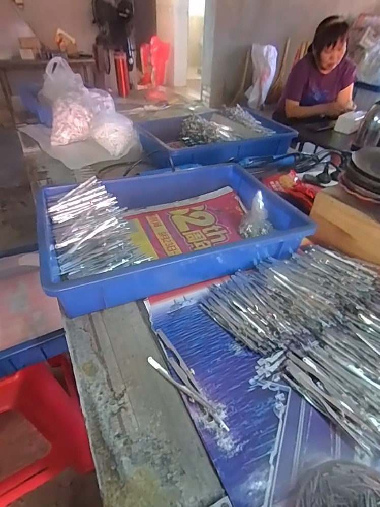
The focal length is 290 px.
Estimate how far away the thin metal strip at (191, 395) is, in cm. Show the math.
Edge pixels: (148, 357), (229, 429)
Physical size ≈ 12.5 cm
Size in the image = √((229 − 148)² + (429 − 357)²) = 108 px
Depth = focal length × physical size / size in the image = 290 × 12.5 / 108 = 33.6 cm
